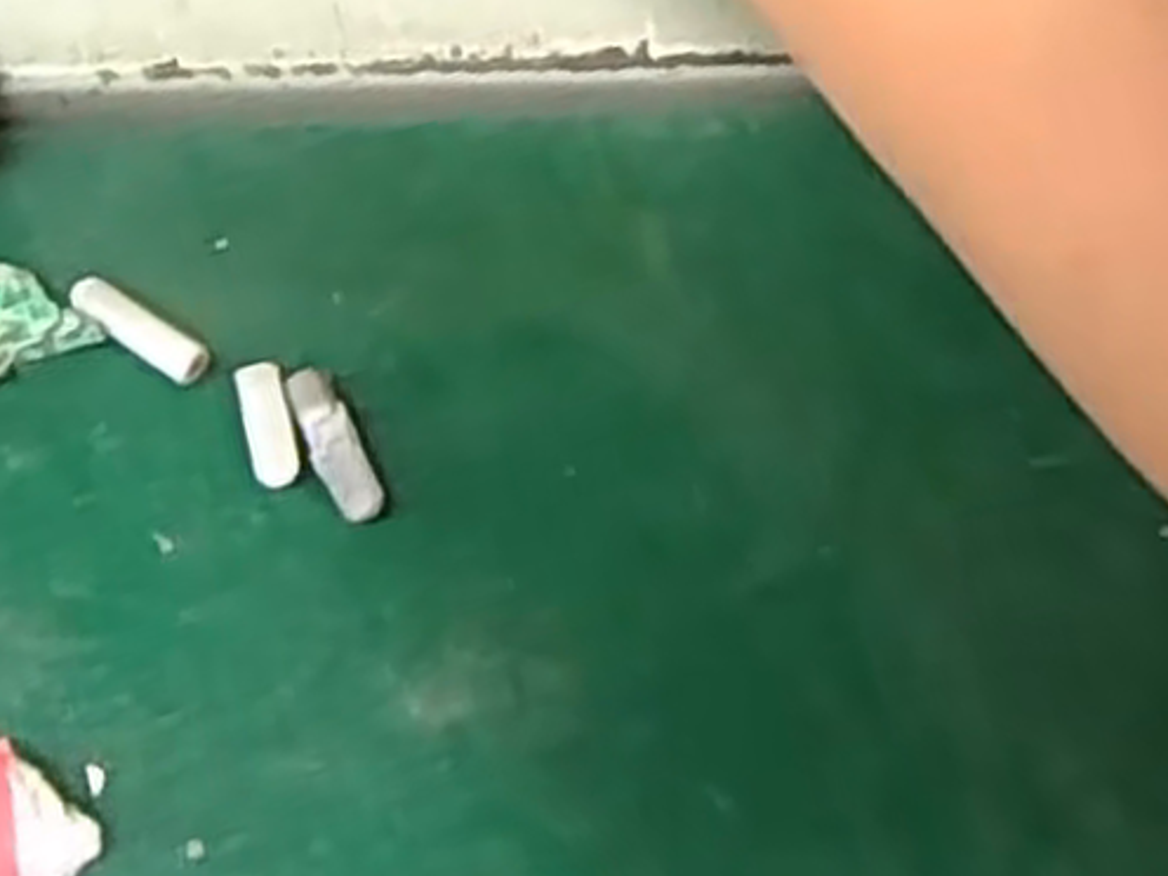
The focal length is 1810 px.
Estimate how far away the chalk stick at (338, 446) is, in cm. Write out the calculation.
Edges: (302, 369), (367, 525)
Real size ≈ 2.3 cm
Apparent size = √((367 − 302)² + (525 − 369)²) = 169 px
Distance = focal length × real size / apparent size = 1810 × 2.3 / 169 = 24.6 cm
